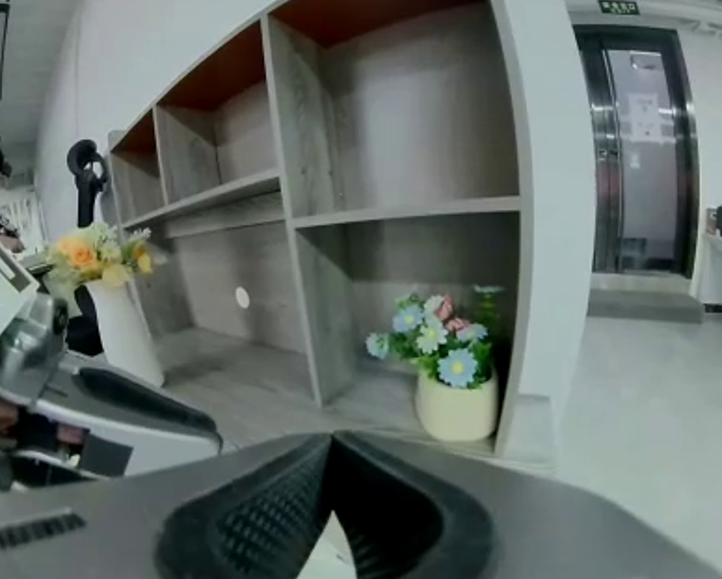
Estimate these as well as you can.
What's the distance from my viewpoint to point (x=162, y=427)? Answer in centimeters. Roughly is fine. ~12 centimeters.
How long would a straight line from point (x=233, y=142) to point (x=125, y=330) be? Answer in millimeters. ~417 millimeters.
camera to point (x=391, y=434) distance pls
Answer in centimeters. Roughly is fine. ~34 centimeters.
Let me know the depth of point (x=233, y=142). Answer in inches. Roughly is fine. ~19 inches.
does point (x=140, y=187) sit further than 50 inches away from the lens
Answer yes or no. No.
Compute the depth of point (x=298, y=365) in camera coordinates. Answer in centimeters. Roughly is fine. ~52 centimeters.
